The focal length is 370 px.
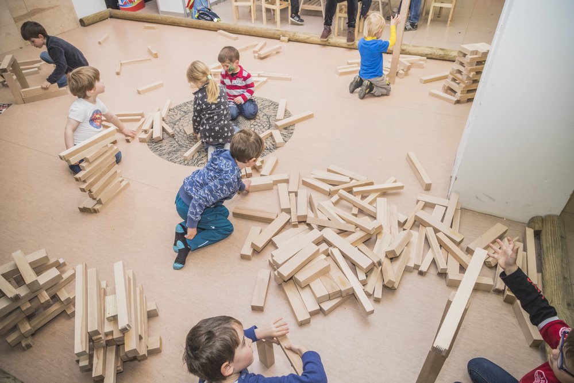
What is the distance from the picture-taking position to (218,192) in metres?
3.32

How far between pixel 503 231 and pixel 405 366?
176 centimetres

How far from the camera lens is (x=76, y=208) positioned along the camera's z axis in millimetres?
4141

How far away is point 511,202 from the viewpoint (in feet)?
12.3

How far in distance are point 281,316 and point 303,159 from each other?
223 centimetres

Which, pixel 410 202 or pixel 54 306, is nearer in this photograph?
pixel 54 306

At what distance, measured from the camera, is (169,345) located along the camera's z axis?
2.86m

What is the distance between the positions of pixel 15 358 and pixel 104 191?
179 centimetres

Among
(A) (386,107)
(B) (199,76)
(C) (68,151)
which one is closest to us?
(C) (68,151)

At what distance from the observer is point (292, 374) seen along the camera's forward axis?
2.09m

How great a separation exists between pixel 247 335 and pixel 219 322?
35 cm

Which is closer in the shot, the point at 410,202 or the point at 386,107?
the point at 410,202

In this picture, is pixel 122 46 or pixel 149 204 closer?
pixel 149 204

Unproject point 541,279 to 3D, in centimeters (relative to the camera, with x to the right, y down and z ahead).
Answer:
(219, 76, 320)

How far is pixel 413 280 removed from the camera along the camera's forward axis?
3.25 meters

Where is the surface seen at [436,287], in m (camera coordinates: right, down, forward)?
(1.28, 0.82, 3.19)

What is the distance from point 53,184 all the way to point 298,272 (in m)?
3.30

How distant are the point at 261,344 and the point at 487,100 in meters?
2.81

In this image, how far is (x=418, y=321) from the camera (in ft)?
9.66

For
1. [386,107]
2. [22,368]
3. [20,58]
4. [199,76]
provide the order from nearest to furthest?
[22,368]
[199,76]
[386,107]
[20,58]

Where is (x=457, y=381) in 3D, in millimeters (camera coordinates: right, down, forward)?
(1169, 1301, 2545)

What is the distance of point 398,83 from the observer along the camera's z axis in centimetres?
639

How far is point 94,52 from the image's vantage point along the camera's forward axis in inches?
315
